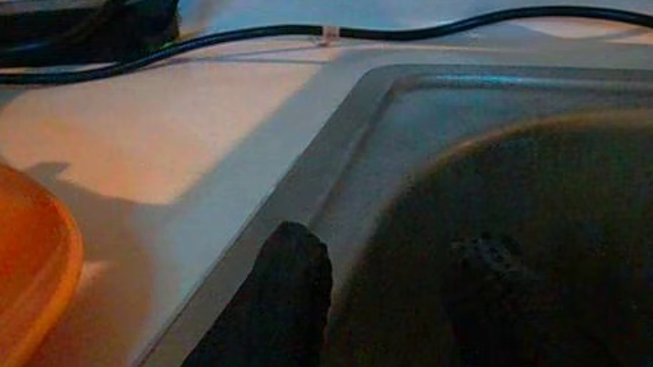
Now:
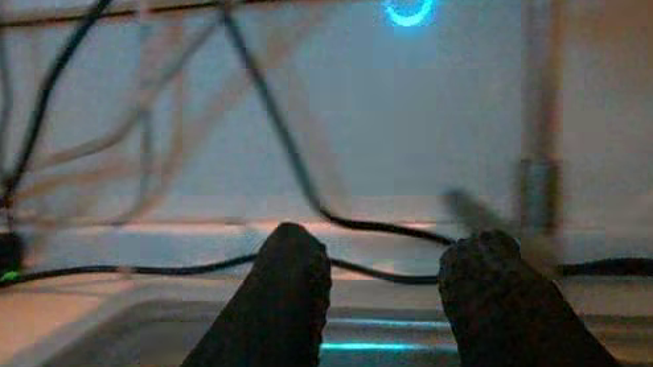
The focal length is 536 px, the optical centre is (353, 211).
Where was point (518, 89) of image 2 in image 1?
out of view
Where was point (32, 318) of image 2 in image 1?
[237, 89]
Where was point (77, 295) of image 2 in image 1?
[275, 64]
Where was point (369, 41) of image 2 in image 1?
out of view
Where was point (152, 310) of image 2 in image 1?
[400, 78]
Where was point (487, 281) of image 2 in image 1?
on the gripper
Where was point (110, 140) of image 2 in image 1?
out of view
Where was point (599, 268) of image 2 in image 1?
out of view
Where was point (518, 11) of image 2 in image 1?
out of view
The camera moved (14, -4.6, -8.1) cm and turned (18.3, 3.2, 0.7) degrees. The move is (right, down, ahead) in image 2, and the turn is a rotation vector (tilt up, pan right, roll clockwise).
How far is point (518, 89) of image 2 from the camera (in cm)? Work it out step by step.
Same point in image 1: out of view, so can't triangulate
Depth by eye ≈ 32.8 cm
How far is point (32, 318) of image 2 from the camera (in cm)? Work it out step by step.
Same point in image 1: (237, 89)
Lens distortion: small
With the camera's turn undone = (237, 89) rotated by (-18.3, -3.2, -0.7) degrees = (207, 264)
Parallax in x = 207 − 32 = 175 px
Pixels from centre = 207 − 353 = -146 px
Depth = (focal length × move right − pixels from centre × move ahead) ÷ parallax = (536 × 14 − (-146) × (-8.1)) ÷ 175 = (7504 − 1182.6) ÷ 175 = 6321.4 ÷ 175 = 36.1 cm
